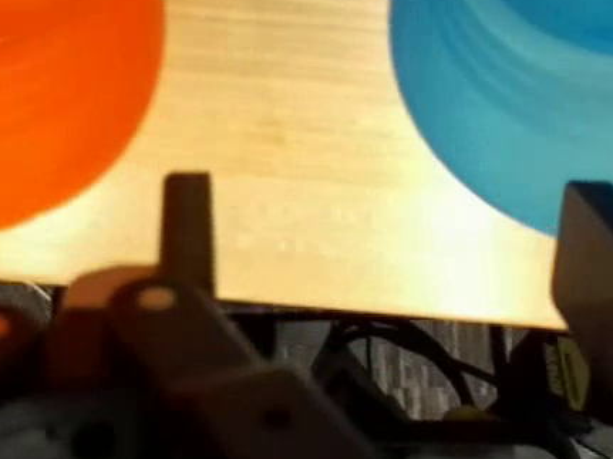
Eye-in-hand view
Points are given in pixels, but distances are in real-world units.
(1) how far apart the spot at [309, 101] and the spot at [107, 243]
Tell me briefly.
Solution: Looks like 74 mm.
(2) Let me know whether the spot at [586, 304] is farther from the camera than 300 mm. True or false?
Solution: False
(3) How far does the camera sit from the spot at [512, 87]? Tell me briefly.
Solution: Maybe 230 mm.
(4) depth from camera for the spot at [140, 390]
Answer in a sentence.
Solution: The camera is 111 mm from the spot at [140, 390].
